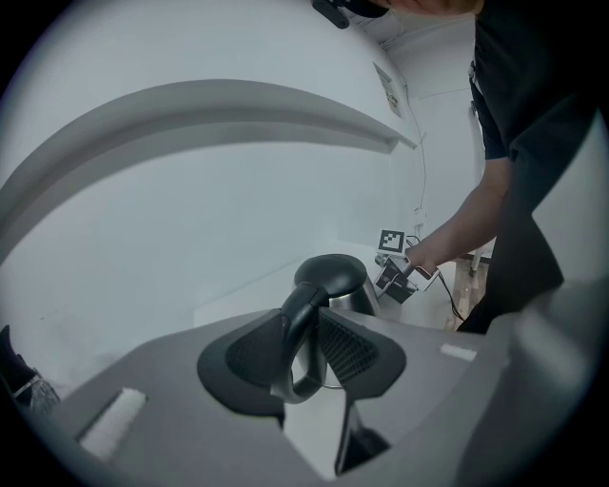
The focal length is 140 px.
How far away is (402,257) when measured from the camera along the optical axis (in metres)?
0.266

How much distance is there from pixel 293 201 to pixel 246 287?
0.415m

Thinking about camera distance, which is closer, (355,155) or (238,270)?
(238,270)

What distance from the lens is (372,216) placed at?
103.9cm

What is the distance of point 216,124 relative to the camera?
1.222 ft

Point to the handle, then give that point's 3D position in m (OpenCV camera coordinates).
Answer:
[296, 327], at (-0.007, 0.078, 0.118)

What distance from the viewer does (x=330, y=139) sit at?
0.671 meters

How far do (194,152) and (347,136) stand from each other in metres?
0.812

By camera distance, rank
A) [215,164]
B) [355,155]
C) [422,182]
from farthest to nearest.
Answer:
1. [422,182]
2. [355,155]
3. [215,164]

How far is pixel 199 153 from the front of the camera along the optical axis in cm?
36.9

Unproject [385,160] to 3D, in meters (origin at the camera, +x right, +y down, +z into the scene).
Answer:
(0.711, -0.710, 1.058)

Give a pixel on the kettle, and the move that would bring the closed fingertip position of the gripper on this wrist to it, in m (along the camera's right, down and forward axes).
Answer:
(336, 280), offset (0.026, -0.013, 0.036)

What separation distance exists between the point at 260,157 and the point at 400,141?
1.325m

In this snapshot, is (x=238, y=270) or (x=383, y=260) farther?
(x=238, y=270)

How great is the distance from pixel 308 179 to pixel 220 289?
607 millimetres

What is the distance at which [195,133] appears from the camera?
342mm

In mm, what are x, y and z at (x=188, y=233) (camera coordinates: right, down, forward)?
(-382, -26, 401)

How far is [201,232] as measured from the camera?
0.425 meters

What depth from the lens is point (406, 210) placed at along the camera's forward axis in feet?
4.500
